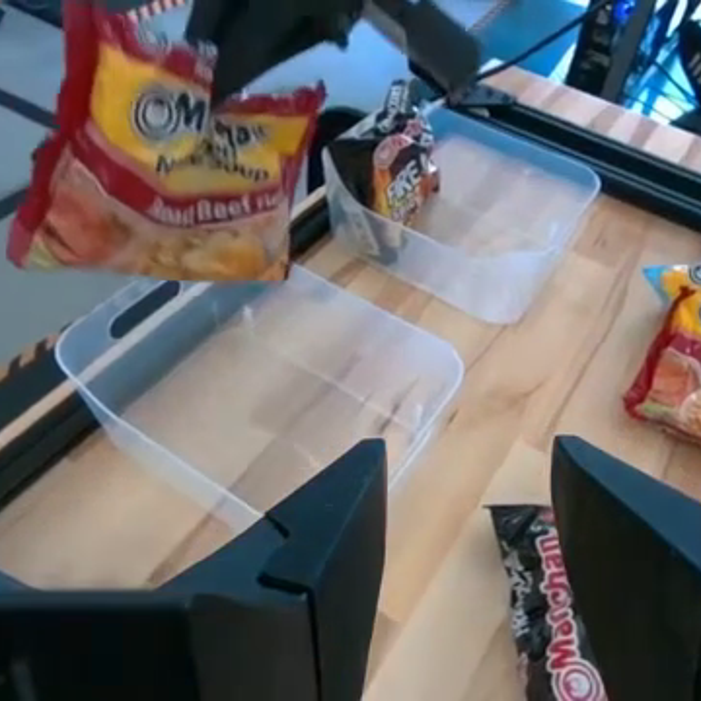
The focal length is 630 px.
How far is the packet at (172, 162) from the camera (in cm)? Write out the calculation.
True span ≈ 10.7 cm
Endpoints: (53, 134), (290, 190)
Span in pixels = √((290 − 53)² + (190 − 134)²) = 244 px
Depth = focal length × true span ÷ span in pixels = 630 × 10.7 ÷ 244 = 27.6 cm
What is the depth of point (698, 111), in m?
2.277
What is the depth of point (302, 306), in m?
0.497
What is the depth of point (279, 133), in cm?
29.9
